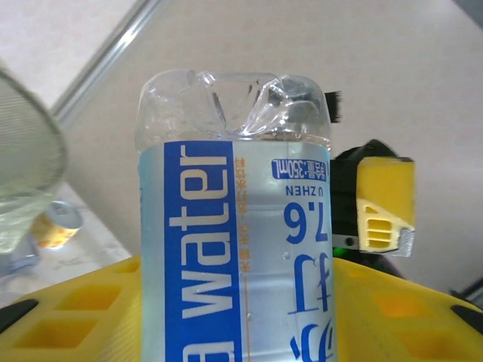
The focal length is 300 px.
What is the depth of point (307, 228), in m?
0.070
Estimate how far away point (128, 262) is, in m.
0.084
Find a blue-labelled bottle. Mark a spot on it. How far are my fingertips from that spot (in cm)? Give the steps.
Where the fingertips would meet: pixel (243, 271), depth ≈ 9.5 cm
Blue-labelled bottle: pixel (234, 146), depth ≈ 7.0 cm
Forward = object depth - fingertip depth = 7.0 - 9.5 = -2.5 cm
Right of the fingertips ≈ -0.2 cm
Down from the fingertips ≈ -3.7 cm
Straight-line distance = √(forward² + right² + down²) = √((-2.5)² + (-0.2)² + (-3.7)²) = 4.5 cm
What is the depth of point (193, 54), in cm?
73.8
